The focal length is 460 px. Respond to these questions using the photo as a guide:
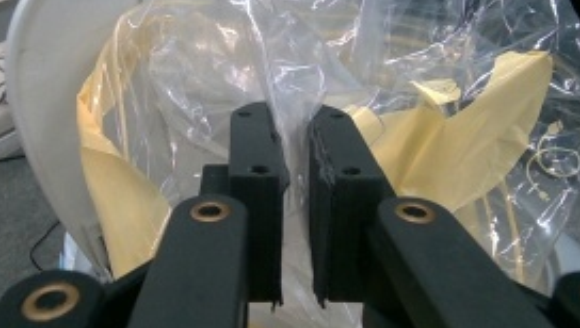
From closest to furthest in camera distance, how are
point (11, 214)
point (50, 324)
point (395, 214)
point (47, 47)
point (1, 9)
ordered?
point (50, 324), point (395, 214), point (47, 47), point (11, 214), point (1, 9)

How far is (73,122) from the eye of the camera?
0.454ft

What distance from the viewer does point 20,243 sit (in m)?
1.245

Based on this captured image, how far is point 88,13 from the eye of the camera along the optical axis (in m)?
0.134

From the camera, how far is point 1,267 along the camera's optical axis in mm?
1183

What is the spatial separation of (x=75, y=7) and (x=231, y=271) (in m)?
0.106

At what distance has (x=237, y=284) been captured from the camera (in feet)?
0.201

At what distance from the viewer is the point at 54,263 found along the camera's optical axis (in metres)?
1.206

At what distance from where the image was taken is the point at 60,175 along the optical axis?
0.135 meters

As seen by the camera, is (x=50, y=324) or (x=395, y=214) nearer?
(x=50, y=324)

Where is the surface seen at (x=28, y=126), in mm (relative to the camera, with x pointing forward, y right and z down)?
(131, -77, -11)

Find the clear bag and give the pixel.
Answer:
[465, 33]

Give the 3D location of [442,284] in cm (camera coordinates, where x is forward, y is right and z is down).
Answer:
(6.2, 2.0, 1.6)

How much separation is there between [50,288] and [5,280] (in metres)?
1.336

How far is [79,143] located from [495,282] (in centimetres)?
12.2

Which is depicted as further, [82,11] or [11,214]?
[11,214]

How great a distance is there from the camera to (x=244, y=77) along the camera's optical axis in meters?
0.152

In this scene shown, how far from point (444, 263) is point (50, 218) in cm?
145.8
